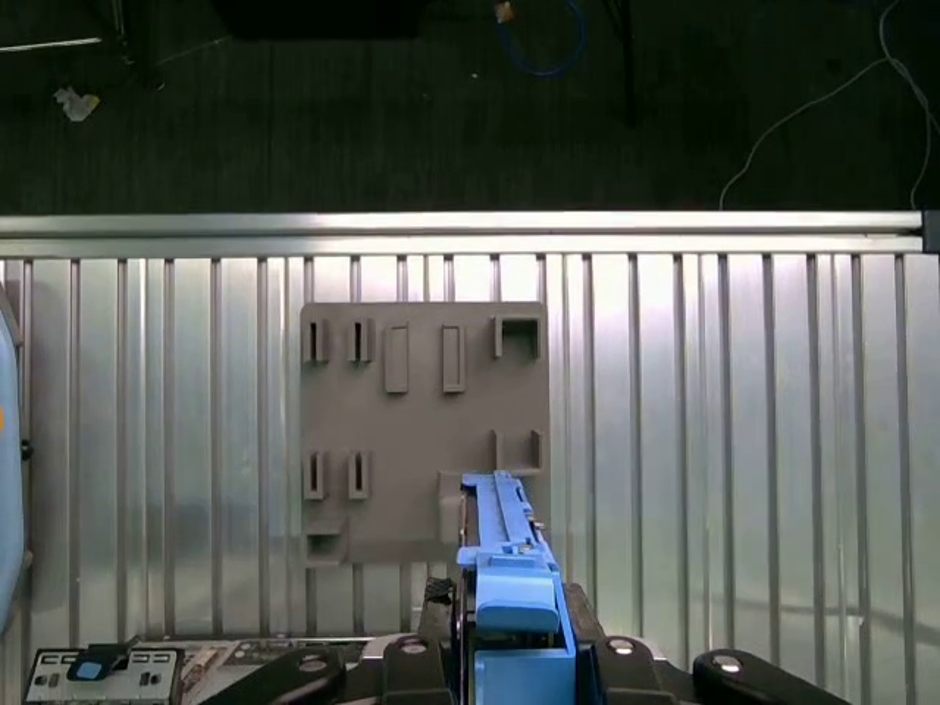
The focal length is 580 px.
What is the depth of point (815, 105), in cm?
135.8
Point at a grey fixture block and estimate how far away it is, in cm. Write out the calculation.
Pixel: (422, 395)
Endpoints: (421, 303), (425, 560)
Apparent span = sqrt((425 - 421)**2 + (560 - 303)**2) = 257 px
Physical span ~ 21.5 cm
Depth = focal length * physical span / apparent span = 580 * 21.5 / 257 = 48.5 cm
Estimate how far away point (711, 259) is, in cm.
50.6
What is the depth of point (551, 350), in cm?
50.1
